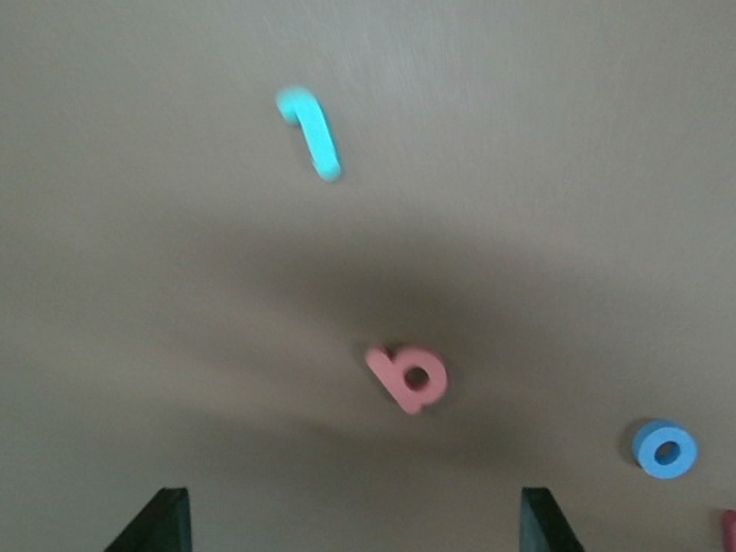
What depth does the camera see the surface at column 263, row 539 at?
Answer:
25.7 centimeters
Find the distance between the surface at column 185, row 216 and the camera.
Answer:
22.9 centimeters
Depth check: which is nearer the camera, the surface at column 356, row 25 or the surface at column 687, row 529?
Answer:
The surface at column 356, row 25
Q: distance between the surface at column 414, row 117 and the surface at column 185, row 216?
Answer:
9.9 centimeters
